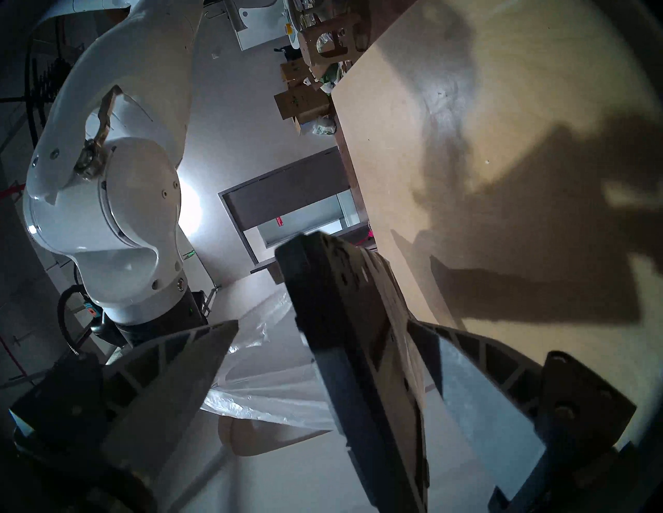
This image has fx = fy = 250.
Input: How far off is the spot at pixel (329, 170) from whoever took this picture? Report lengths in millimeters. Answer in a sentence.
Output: The estimated depth of the spot at pixel (329, 170) from the camera is 4137 mm.
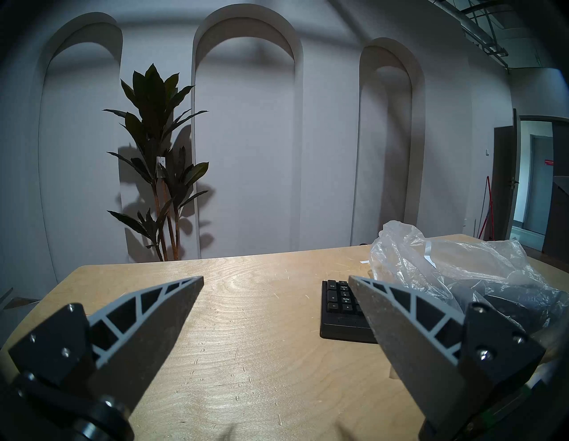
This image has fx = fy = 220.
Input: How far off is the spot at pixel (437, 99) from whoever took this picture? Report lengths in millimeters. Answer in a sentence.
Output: The estimated depth of the spot at pixel (437, 99) from the camera is 1874 mm.
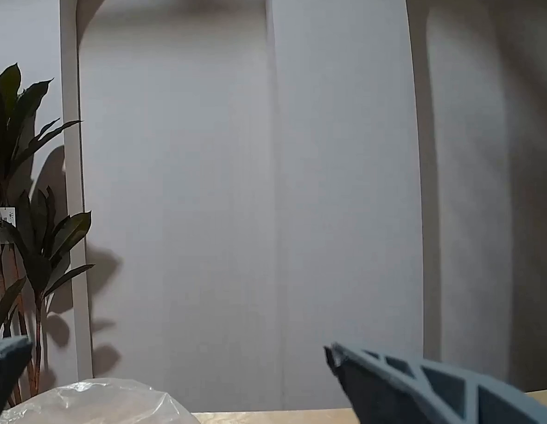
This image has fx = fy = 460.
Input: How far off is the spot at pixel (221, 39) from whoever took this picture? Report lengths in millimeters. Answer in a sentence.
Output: The estimated depth of the spot at pixel (221, 39) from the camera is 1801 mm.
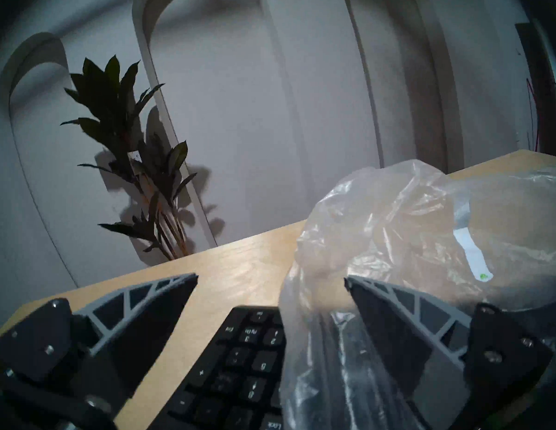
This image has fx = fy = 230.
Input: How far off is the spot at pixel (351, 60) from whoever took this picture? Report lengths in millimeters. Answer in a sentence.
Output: The estimated depth of the spot at pixel (351, 60) from the camera is 1304 mm.
